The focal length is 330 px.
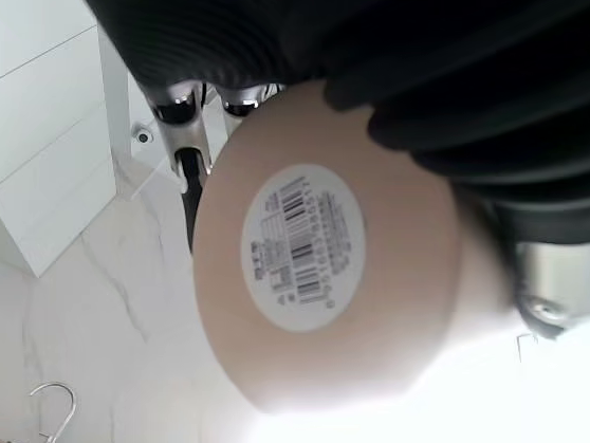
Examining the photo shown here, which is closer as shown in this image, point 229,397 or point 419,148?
point 419,148

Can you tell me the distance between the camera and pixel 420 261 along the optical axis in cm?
6.4

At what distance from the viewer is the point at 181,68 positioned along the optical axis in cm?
8.8

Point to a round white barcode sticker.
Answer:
(302, 244)

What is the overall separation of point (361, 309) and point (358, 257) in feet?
0.038

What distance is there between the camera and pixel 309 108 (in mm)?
83

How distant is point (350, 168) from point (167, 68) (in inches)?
2.14

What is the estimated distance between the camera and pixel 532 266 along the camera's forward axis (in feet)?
0.217

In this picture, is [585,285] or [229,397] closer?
[585,285]

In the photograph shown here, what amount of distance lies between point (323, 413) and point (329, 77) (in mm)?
75

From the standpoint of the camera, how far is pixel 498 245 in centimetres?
6.8

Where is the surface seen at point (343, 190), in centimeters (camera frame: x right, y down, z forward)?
(1.1, -0.7, 7.5)

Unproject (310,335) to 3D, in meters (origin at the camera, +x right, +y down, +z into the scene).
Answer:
(0.003, 0.028, 0.078)

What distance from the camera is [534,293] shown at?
0.222 ft

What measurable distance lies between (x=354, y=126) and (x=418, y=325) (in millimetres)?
45

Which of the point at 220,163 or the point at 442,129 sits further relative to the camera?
the point at 220,163

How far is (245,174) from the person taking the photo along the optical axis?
0.307ft

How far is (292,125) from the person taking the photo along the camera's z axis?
0.085 meters
